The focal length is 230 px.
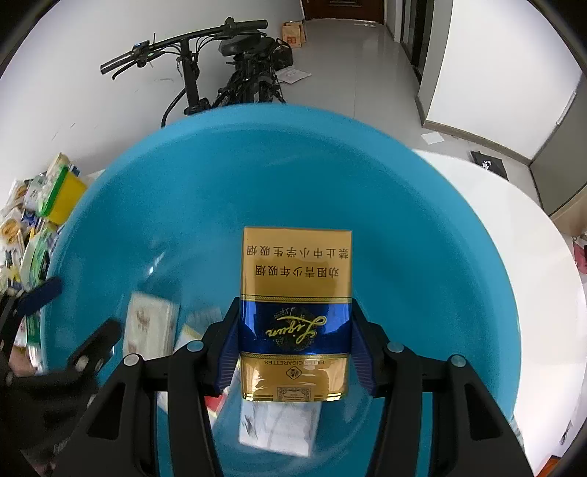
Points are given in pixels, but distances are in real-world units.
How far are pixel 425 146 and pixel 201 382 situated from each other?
1422mm

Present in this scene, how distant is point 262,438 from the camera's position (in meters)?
0.117

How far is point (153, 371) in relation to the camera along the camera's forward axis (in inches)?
2.39

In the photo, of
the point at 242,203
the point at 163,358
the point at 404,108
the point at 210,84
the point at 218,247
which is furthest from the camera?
the point at 404,108

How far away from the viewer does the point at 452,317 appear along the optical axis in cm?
8.3

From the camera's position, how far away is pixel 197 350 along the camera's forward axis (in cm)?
7.2

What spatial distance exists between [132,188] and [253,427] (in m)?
0.207

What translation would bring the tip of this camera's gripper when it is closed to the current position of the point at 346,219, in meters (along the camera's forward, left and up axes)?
(0.004, -0.032, 0.052)

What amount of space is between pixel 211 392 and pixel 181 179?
150mm

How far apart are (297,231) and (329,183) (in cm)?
4.3

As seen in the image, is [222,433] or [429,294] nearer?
[429,294]

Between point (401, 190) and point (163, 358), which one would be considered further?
point (401, 190)

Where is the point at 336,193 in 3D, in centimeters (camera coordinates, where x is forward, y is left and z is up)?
(12.6, -2.6, 3.0)

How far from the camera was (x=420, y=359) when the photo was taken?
6.9 cm

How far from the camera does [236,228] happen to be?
192mm

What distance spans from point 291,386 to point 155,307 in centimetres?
13.9

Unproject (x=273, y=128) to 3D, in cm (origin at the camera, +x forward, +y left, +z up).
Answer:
(11.6, 1.1, 6.7)

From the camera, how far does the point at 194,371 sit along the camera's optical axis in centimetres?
6.2

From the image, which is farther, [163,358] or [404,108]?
[404,108]

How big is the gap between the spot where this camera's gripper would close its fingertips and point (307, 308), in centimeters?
3.6

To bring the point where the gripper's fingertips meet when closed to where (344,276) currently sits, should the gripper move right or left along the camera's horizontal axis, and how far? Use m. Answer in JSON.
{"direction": "right", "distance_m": 0.022}

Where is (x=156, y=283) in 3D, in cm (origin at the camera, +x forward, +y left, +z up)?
(19.5, 13.6, -3.8)

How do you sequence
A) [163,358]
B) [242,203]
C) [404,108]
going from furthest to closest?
[404,108] > [242,203] > [163,358]

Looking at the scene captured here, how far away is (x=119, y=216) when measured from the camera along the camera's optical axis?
0.509 feet

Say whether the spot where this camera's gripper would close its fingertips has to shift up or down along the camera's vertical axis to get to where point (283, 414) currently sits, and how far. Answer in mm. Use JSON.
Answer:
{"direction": "down", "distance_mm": 78}

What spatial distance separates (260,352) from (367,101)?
1.637 m

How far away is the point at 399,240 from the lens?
10.9 centimetres
